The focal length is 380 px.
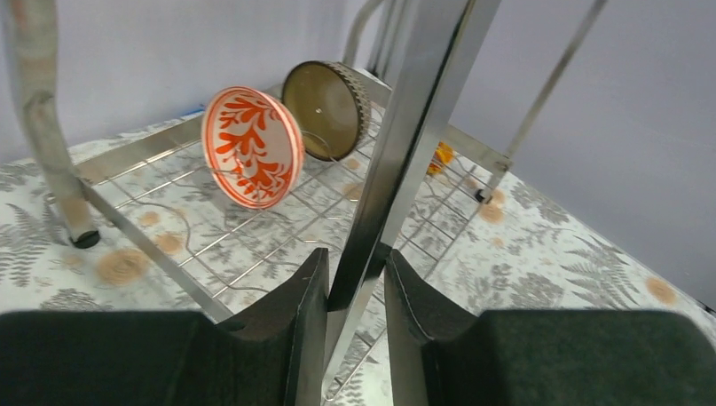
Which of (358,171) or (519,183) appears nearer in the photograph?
(358,171)

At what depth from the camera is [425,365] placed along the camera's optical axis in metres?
0.054

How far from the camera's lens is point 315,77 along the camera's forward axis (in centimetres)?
42.0

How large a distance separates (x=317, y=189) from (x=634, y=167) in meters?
0.450

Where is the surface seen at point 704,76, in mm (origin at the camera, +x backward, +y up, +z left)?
(-447, 151, -415)

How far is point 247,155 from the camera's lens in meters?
0.388

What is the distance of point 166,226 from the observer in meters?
0.385

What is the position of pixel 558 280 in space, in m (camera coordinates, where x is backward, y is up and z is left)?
(-0.454, -0.093, -0.242)

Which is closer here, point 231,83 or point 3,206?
point 3,206

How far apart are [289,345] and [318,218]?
37.6cm

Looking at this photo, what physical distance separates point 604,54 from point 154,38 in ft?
1.858

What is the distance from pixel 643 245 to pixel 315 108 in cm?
52.4

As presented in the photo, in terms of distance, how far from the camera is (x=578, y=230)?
1.737ft

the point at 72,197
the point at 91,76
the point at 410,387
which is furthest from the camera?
the point at 91,76

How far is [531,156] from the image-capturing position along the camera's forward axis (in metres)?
0.629

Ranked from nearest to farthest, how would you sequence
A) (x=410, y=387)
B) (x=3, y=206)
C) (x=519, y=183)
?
(x=410, y=387), (x=3, y=206), (x=519, y=183)

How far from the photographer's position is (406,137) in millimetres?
100

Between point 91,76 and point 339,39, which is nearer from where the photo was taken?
point 91,76

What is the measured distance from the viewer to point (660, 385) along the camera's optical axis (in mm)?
30

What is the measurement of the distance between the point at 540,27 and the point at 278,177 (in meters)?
0.444

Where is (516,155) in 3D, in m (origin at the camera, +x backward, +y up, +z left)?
(-0.647, 0.081, -0.272)

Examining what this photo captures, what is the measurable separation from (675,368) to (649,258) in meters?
0.677

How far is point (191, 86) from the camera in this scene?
0.498 metres
